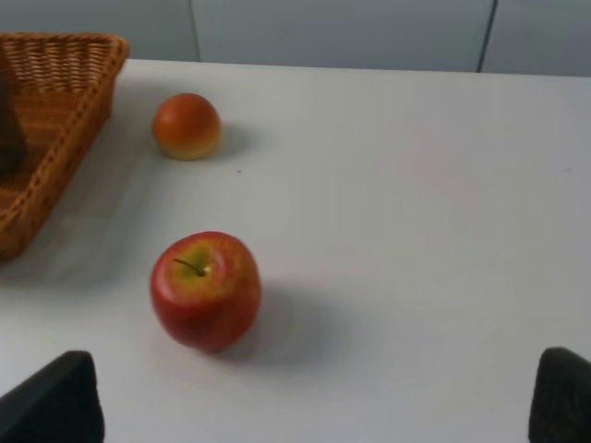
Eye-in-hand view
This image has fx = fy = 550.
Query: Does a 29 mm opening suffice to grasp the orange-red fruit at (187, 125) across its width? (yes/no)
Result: no
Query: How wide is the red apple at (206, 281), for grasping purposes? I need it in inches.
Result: I'd put it at 2.9 in.
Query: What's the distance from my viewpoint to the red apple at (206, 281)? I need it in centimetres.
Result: Roughly 37.3 cm.
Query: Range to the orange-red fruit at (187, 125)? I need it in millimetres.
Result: 532 mm or so.
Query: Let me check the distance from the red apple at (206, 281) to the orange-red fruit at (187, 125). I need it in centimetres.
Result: 21.2 cm
